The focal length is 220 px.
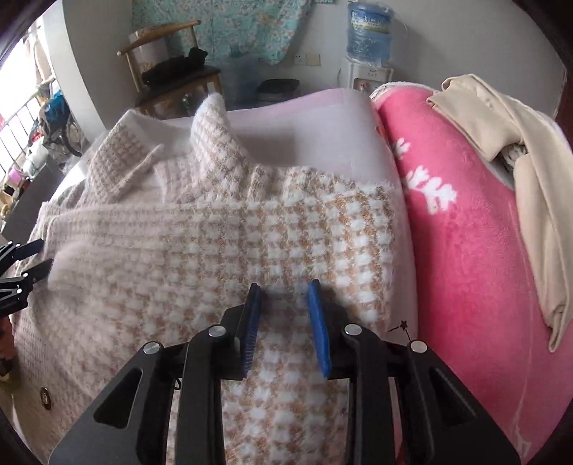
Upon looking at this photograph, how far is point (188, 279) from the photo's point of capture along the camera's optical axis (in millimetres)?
118

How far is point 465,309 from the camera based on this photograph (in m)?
0.092

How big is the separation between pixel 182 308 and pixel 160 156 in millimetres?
180

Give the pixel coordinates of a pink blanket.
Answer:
[484, 268]

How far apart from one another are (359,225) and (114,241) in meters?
0.166

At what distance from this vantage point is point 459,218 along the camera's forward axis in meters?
0.117

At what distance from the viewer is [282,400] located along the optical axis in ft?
0.280

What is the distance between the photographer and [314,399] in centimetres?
8.4

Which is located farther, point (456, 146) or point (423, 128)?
point (423, 128)

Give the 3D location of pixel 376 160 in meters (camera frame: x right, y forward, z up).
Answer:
(0.074, 0.158, 0.061)

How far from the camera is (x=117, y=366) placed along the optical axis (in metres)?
0.088

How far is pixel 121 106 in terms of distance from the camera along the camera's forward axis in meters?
0.957

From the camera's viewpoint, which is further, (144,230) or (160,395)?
(144,230)

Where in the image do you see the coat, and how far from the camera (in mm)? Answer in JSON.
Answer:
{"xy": [222, 243], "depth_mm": 125}

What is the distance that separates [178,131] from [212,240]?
0.686ft

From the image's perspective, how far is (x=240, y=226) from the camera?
0.127 metres

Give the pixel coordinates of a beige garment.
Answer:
(540, 161)

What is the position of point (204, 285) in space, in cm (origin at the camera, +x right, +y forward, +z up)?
(-4.5, 11.7, -2.7)

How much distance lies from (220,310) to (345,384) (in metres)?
0.076

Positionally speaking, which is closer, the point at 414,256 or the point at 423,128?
the point at 414,256
